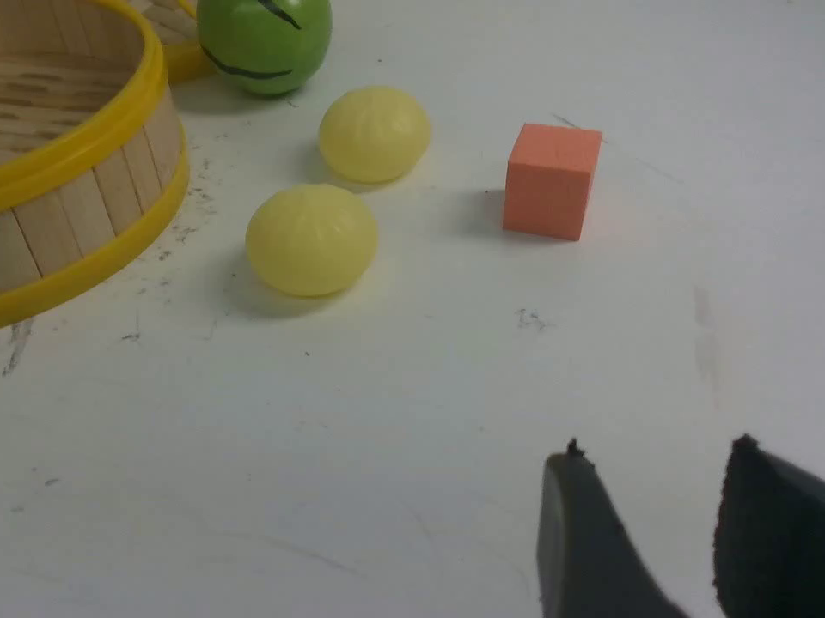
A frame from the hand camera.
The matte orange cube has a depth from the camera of 330 mm.
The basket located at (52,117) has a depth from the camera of 400 mm.
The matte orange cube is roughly 34 mm across.
